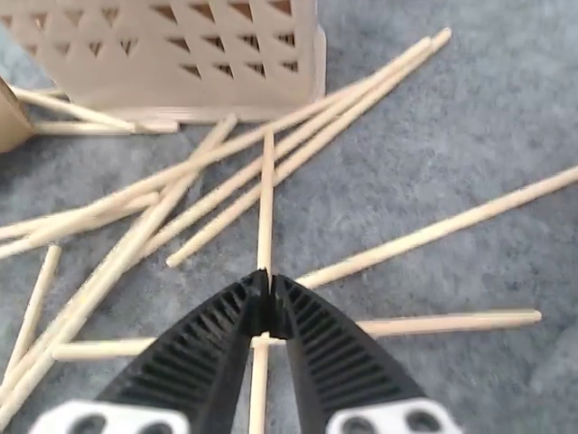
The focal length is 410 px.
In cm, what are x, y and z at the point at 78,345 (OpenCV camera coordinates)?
(-9.4, 5.4, 17.4)

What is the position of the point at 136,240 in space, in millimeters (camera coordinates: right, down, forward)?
(-76, 11, 193)

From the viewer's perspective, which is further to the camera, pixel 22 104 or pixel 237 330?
pixel 22 104

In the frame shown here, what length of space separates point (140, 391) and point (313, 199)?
0.13 m

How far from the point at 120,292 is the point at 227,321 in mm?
102

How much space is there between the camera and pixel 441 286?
0.17m

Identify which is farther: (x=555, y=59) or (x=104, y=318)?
(x=555, y=59)

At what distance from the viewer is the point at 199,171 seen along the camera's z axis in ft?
0.69

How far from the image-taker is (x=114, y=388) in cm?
8.4

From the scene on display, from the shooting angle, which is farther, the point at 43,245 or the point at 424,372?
the point at 43,245

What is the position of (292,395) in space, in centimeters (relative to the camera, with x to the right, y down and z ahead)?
(-0.2, 7.0, 16.1)

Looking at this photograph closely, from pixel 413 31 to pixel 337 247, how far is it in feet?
0.48

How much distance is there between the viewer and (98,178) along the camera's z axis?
0.709 ft

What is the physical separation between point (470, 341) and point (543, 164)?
95 mm

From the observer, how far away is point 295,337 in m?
0.10

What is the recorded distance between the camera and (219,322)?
109mm

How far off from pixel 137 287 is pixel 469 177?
0.16m

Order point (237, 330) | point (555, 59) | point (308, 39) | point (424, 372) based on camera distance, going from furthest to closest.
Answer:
1. point (555, 59)
2. point (308, 39)
3. point (424, 372)
4. point (237, 330)

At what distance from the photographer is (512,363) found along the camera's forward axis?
0.521 feet

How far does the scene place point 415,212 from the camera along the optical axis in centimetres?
19.0

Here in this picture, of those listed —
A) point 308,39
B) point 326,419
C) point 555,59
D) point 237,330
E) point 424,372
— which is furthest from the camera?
point 555,59

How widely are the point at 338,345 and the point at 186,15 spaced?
0.14 metres

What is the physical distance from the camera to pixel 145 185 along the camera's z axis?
0.20m
